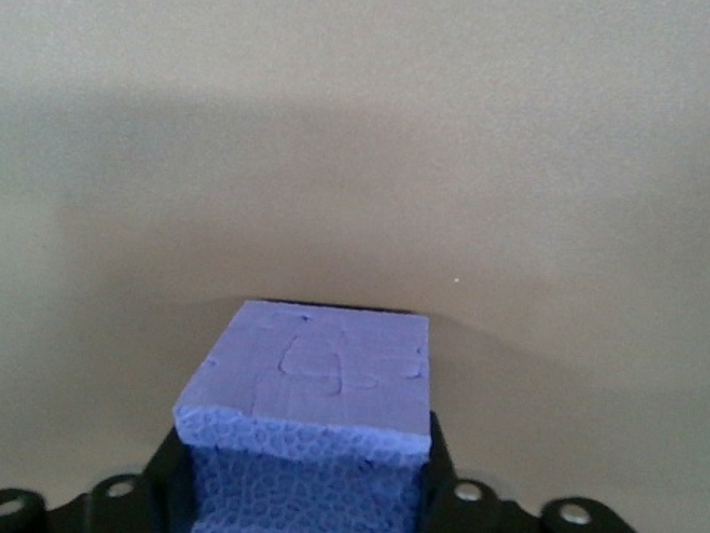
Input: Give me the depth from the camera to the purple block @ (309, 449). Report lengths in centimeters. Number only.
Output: 13.3
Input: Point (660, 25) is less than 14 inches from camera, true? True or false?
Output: True.
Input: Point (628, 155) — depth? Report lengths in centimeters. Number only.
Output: 16.6
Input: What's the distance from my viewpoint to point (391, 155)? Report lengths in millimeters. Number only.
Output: 174
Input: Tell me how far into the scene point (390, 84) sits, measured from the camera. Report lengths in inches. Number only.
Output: 6.5
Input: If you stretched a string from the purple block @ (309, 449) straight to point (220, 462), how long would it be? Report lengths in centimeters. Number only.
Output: 2.2
